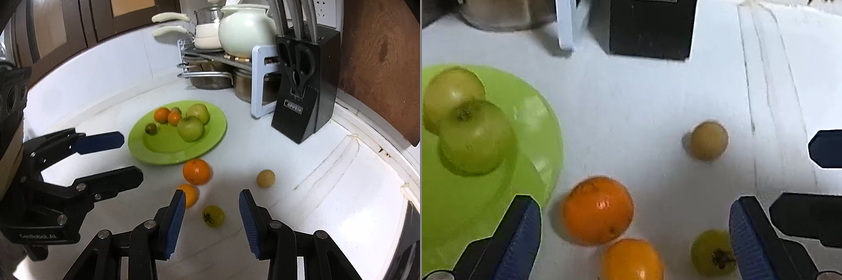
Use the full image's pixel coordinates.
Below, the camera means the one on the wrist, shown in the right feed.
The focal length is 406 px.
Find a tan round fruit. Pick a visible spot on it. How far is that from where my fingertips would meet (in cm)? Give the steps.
Where the fingertips would meet: pixel (634, 206), depth ≈ 13.1 cm
Tan round fruit: pixel (709, 139), depth ≈ 28.6 cm
Forward = object depth - fingertip depth = 28.6 - 13.1 = 15.5 cm
Right of the fingertips ≈ 5.3 cm
Down from the fingertips ≈ -0.7 cm
Distance = sqrt(forward^2 + right^2 + down^2) = sqrt(15.5^2 + 5.3^2 + (-0.7)^2) = 16.4 cm
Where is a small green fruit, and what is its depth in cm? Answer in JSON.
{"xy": [712, 253], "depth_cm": 21.0}
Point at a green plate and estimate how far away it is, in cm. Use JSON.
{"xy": [432, 213], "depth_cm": 23.8}
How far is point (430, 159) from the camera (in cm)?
27.5
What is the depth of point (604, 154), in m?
0.297
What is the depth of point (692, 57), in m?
0.405
